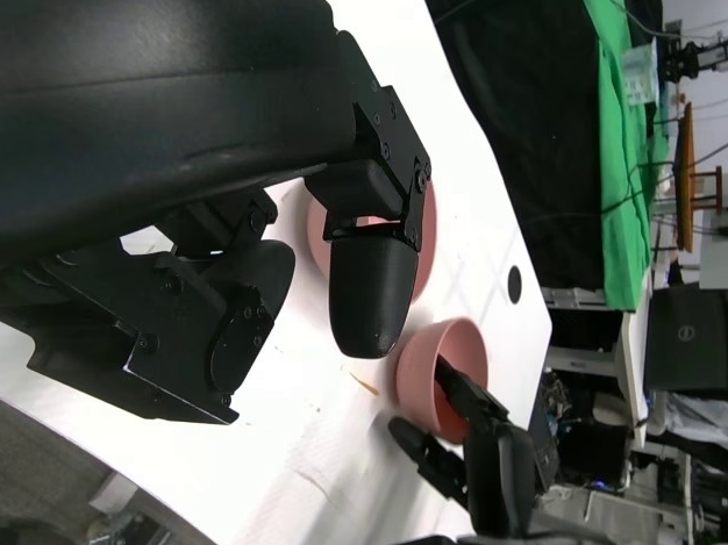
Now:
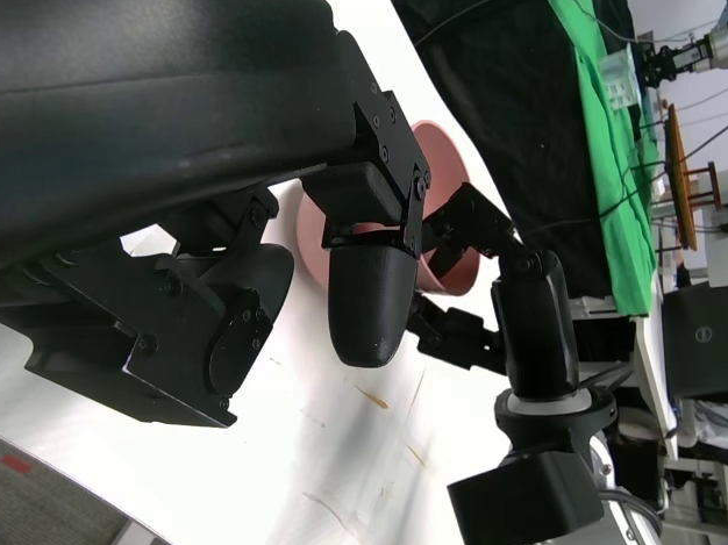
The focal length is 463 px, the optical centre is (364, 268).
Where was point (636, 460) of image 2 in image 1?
[605, 442]
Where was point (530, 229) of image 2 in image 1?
[532, 218]
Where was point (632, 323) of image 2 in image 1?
[619, 315]
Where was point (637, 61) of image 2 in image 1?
[661, 54]
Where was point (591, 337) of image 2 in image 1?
[577, 326]
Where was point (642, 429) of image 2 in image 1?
[614, 414]
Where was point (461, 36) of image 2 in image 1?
[485, 16]
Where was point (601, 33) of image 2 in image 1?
[628, 24]
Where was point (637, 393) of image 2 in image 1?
[615, 382]
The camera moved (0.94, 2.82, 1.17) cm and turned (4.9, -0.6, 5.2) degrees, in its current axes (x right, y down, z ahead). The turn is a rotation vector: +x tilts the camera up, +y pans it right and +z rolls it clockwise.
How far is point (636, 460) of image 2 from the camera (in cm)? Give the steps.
In image 1: (605, 442)
Lens distortion: small
Corrected for the turn = (605, 442) rotated by (-4.9, 0.6, -5.2) degrees = (637, 466)
Parallax in y = 466 - 460 = 6 px, too small to triangulate
Depth by eye ≈ 188.2 cm
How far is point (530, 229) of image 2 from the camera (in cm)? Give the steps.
In image 1: (532, 218)
Lens distortion: small
Corrected for the turn = (532, 218) rotated by (-4.9, 0.6, -5.2) degrees = (533, 242)
Parallax in y = 242 - 229 = 13 px
Pixels from centre = 242 - 268 = -26 px
Depth = (focal length × move down - pixels from centre × move ahead) / parallax = (463 × 2.82 - (-26) × 1.17) / 13 = (1305.66 - (-30.42)) / 13 = 1336.08 / 13 = 102.8 cm
